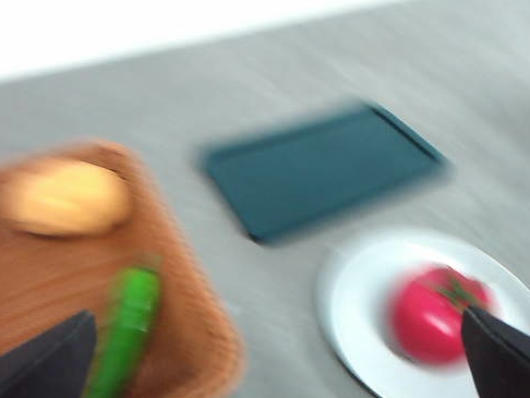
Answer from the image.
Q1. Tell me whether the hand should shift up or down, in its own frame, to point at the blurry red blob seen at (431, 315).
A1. down

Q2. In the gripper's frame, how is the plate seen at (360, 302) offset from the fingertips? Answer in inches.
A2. 2.7 inches right, then 6.5 inches down, then 10.8 inches forward

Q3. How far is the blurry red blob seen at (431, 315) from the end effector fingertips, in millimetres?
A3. 268 millimetres

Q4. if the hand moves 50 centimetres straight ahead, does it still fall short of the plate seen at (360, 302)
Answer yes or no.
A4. no

